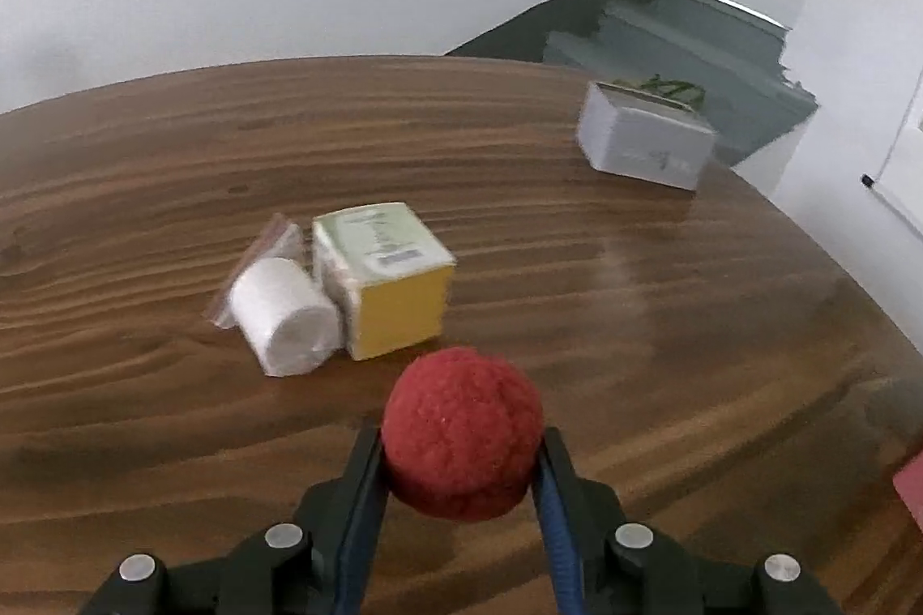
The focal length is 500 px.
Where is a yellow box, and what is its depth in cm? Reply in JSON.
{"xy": [392, 287], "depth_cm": 19.5}
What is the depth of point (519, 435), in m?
0.102
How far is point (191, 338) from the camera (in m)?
0.209
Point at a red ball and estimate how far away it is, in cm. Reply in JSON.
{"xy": [463, 441], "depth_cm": 9.9}
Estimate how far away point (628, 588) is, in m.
0.068
